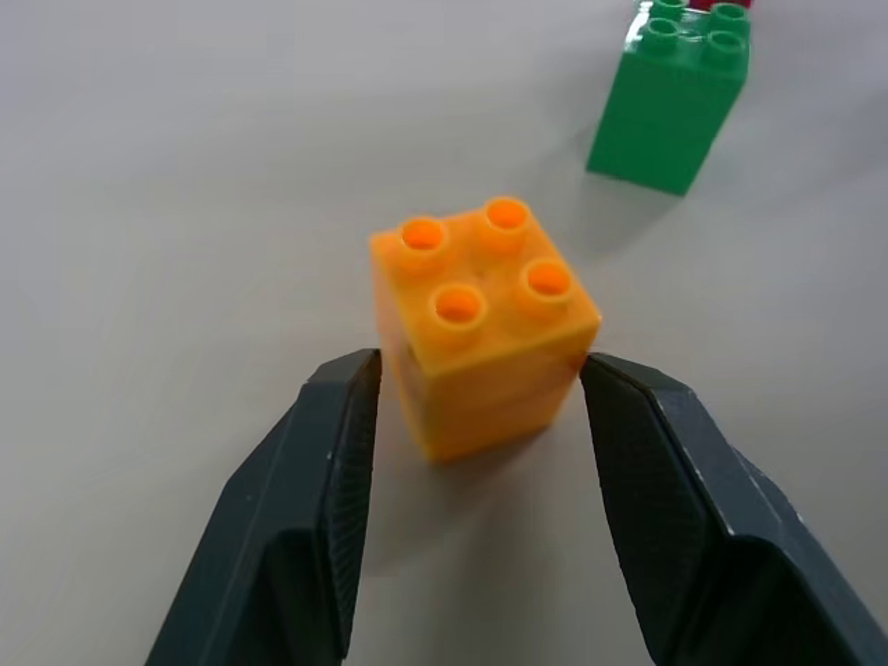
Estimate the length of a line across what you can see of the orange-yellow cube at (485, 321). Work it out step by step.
Real span ≈ 4.3 cm
Edge pixels: (453, 217), (521, 437)
Apparent span = √((521 − 453)² + (437 − 217)²) = 230 px
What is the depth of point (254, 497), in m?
0.06
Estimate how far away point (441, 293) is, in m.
0.09
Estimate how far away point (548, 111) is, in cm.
17.6
